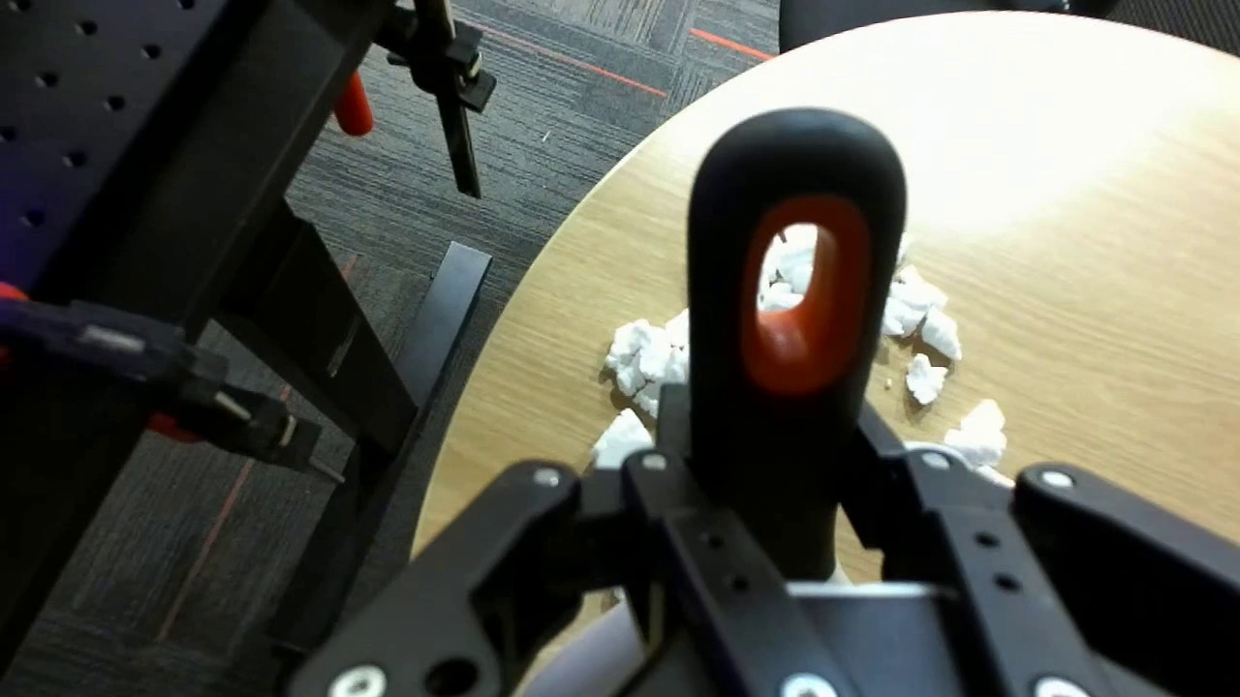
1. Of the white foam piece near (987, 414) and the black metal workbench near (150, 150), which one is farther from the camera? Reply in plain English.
Ranking the black metal workbench near (150, 150) and the white foam piece near (987, 414) by depth, the farther comes out as the white foam piece.
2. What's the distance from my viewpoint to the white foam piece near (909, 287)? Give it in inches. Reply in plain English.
From the viewpoint of this photo, the white foam piece near (909, 287) is 17.3 inches away.
